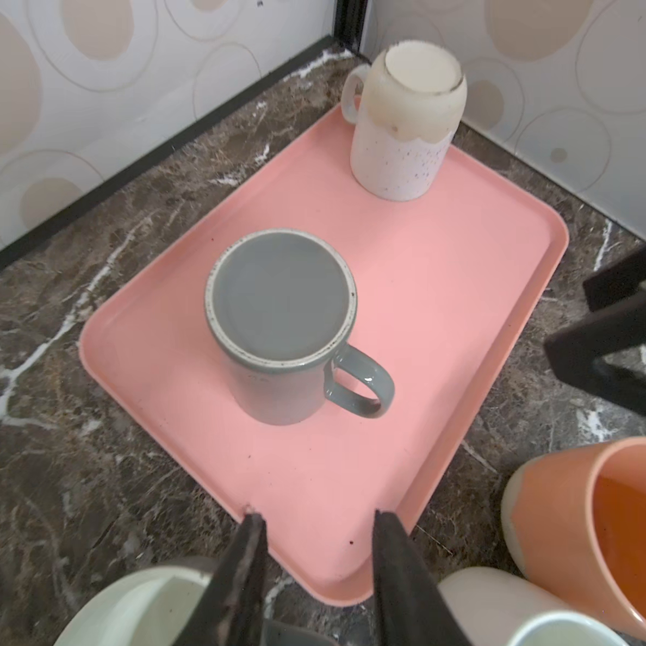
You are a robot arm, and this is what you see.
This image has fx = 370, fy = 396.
Measured across, the pink tray comes to 0.271 m.
Measured end to end, the pink tray is approximately 0.381 m.
Comparing how far the grey mug at (279, 289) and the pink tray are from the camera, the farther is the pink tray.
Comparing the white cup at (511, 617) with the handle at (348, 105), the nearer to the camera is the white cup.
